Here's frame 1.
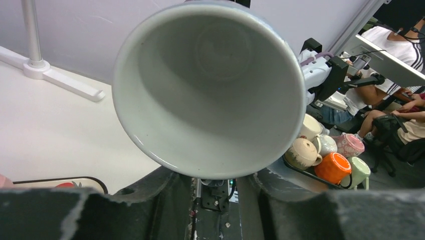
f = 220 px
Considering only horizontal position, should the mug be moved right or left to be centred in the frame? Left
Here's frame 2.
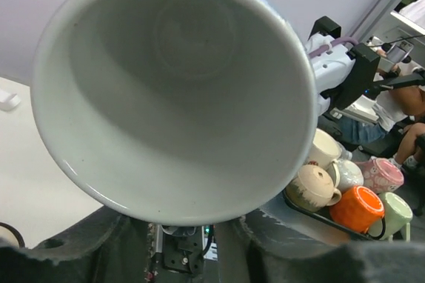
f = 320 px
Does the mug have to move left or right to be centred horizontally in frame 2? Left
